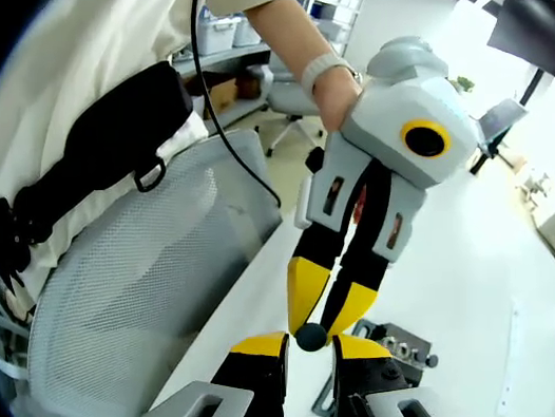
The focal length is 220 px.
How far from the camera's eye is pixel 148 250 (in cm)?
22.1

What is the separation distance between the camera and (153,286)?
0.228 m

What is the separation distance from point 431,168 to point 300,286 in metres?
0.106

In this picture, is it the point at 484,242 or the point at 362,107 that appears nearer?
the point at 362,107

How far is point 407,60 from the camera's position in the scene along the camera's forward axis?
0.085m

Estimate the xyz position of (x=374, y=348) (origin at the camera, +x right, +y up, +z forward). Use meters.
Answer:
(0.040, -0.060, 0.075)

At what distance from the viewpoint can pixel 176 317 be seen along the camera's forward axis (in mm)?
252

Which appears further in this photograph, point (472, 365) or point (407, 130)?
point (472, 365)

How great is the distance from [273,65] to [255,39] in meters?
0.262

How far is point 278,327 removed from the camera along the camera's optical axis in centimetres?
25.7

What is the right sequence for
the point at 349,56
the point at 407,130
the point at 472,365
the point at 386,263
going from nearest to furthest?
the point at 407,130, the point at 386,263, the point at 472,365, the point at 349,56

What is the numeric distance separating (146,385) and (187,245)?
0.205m

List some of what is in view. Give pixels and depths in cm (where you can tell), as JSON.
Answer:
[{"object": "small vise", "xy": [415, 343], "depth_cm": 20.8}, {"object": "grey mesh chair", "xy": [138, 275]}, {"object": "dark rubber stopper", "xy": [311, 336], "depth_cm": 10.9}]

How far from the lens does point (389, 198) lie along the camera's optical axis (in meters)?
0.137

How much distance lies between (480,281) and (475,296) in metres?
0.048

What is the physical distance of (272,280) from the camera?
0.297 meters

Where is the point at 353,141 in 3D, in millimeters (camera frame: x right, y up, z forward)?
(48, 43, 132)

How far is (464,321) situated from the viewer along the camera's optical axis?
0.259 metres
